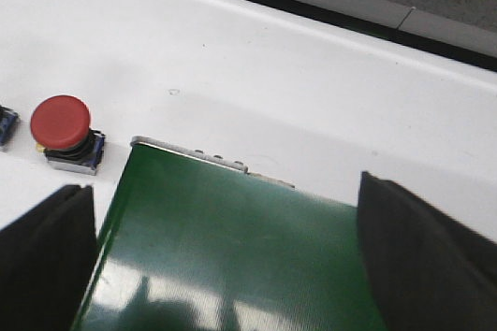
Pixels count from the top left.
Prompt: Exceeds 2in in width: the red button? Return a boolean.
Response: False

